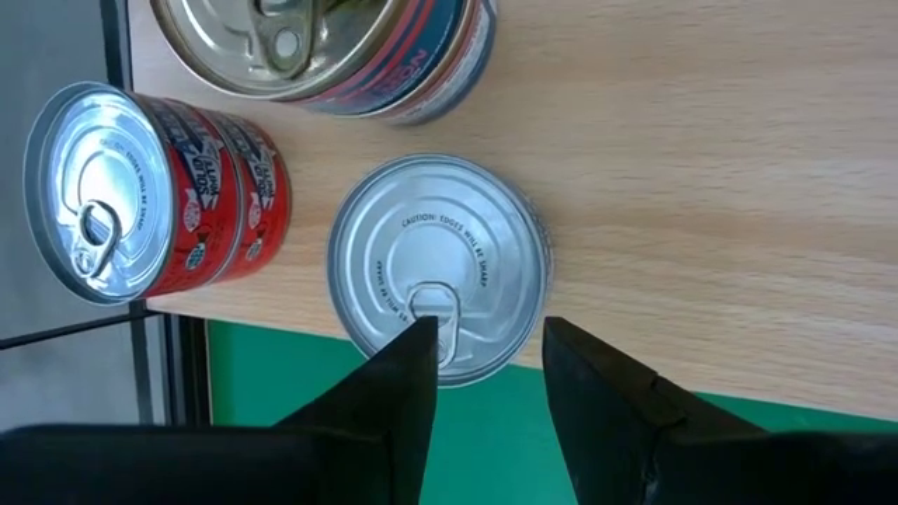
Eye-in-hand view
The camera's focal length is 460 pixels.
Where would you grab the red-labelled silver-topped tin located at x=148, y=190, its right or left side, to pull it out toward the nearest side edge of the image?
left
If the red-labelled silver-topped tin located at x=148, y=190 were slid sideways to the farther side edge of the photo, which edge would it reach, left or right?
right
